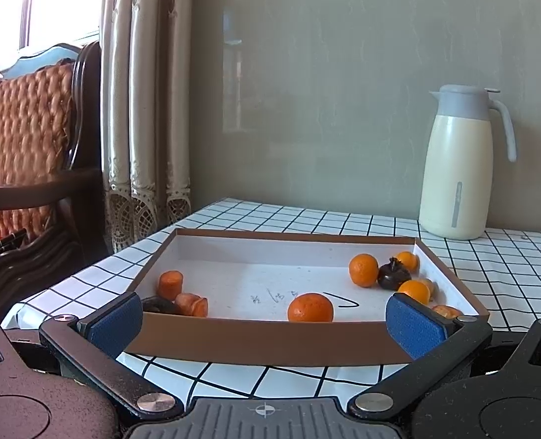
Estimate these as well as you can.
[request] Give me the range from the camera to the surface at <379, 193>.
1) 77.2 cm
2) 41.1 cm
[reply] 1
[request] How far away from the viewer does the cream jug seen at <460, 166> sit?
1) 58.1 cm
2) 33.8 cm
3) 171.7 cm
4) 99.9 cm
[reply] 1
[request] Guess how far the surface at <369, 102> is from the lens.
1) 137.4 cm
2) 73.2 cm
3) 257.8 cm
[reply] 2
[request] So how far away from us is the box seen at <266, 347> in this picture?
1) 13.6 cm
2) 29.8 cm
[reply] 2
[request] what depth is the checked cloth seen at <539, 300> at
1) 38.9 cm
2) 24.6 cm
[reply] 1
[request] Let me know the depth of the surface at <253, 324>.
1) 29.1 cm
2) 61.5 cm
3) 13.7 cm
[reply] 1
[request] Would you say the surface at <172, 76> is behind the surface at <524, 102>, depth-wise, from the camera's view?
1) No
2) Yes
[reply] 2
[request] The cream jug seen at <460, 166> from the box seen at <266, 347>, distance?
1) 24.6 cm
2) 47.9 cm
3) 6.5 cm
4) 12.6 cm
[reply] 2
